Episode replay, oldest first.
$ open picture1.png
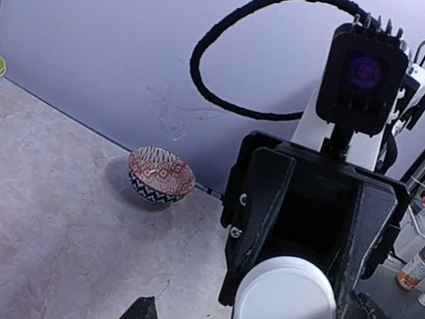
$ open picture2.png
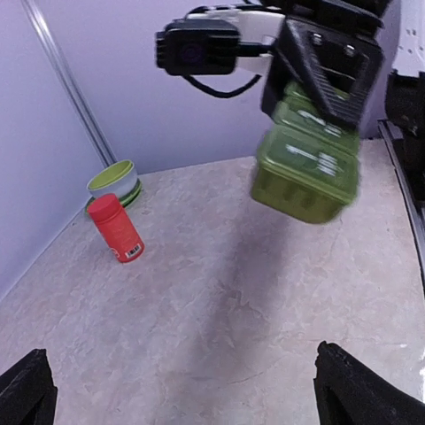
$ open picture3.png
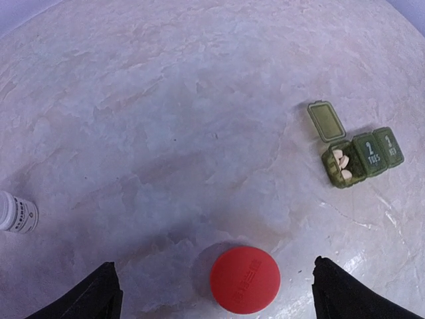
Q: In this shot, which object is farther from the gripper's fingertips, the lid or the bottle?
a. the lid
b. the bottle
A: b. the bottle
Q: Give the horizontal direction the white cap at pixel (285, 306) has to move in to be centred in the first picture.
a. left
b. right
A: a. left
